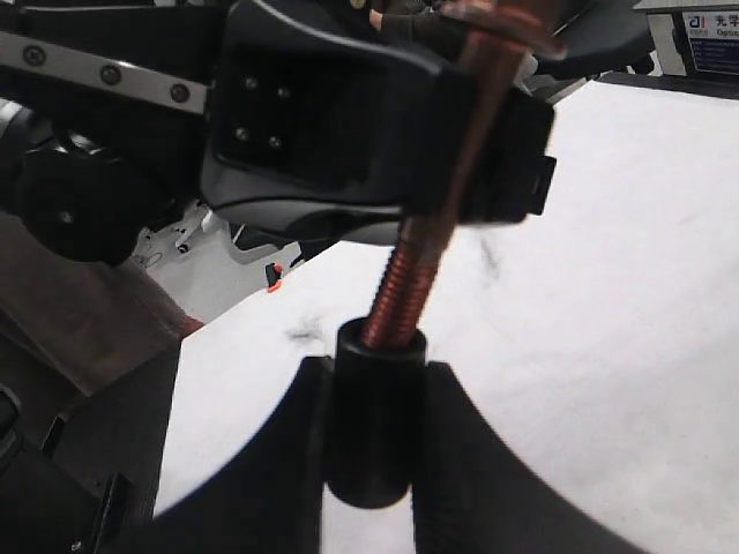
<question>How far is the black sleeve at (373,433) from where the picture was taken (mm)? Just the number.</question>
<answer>102</answer>
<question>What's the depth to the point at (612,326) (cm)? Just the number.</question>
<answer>36.1</answer>
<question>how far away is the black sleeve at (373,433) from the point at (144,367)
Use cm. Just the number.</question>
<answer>66.7</answer>
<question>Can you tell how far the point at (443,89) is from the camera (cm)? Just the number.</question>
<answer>8.9</answer>
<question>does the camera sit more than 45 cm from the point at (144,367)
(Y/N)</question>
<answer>Y.</answer>
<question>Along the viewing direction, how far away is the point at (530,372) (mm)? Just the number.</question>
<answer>365</answer>
